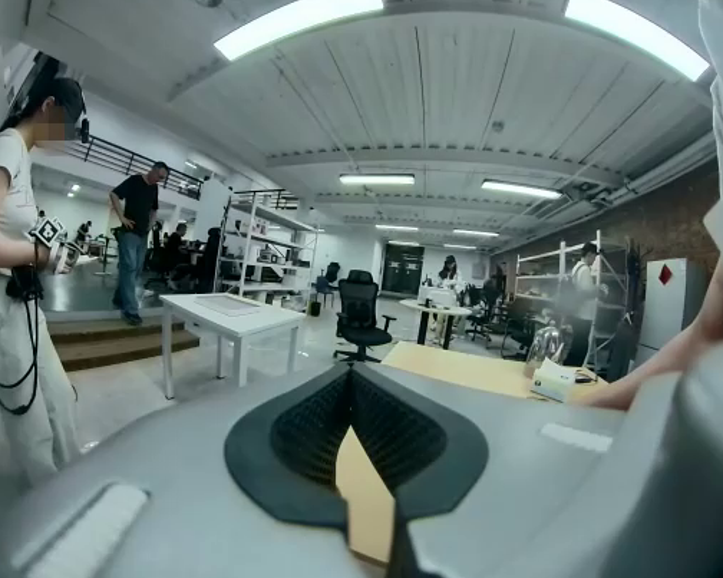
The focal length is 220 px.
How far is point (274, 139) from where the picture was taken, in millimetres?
2488 mm.
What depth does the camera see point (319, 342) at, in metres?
3.039 m.
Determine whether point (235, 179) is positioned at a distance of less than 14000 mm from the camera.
Yes.
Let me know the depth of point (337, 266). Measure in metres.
5.275 m.
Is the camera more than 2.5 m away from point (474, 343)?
Yes.
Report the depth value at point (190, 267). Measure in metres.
2.926 m.
